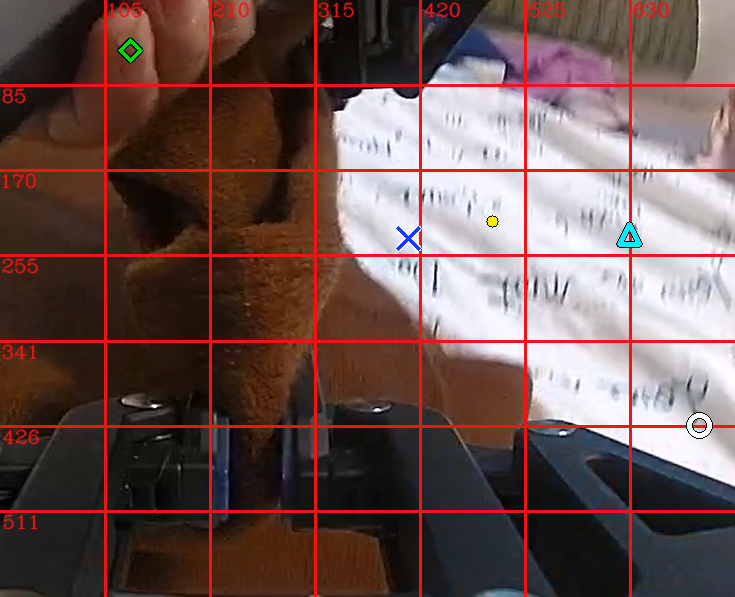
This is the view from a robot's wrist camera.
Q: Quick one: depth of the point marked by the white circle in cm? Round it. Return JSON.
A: {"value_cm": 33}
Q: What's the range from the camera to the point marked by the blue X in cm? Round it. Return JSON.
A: {"value_cm": 42}
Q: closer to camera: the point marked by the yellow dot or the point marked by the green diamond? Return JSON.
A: {"value": "point marked by the green diamond"}
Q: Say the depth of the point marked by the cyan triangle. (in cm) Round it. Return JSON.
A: {"value_cm": 48}
